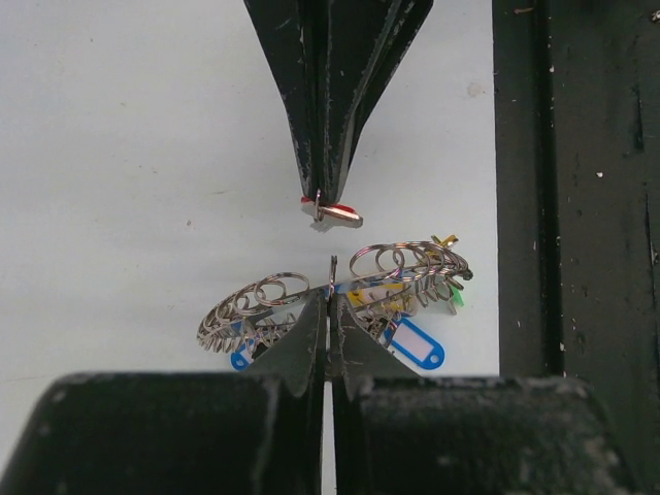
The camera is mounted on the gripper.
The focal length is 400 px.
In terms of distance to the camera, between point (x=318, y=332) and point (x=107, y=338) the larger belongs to point (x=107, y=338).
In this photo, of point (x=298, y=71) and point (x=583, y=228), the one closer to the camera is point (x=298, y=71).
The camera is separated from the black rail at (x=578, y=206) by 29.3 centimetres.
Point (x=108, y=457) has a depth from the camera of 3.1 centimetres.
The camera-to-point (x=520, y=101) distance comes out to 31.8 centimetres.
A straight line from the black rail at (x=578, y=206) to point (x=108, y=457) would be 33.2 centimetres long.
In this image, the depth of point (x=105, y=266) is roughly 34.4 centimetres.
